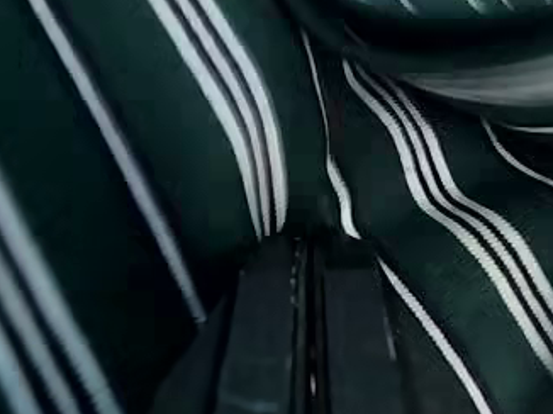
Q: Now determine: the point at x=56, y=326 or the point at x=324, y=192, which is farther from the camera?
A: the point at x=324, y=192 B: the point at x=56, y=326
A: A
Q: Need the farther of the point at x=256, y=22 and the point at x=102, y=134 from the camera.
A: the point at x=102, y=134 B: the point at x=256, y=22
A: B
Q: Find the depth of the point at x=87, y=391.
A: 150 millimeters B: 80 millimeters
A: B
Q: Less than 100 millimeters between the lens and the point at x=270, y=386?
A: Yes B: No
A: A
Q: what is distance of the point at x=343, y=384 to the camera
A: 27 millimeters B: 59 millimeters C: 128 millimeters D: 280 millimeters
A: B
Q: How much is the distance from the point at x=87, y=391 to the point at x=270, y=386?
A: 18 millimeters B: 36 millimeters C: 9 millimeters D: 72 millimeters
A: B
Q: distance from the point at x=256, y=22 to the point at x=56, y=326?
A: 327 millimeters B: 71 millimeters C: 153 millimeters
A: B
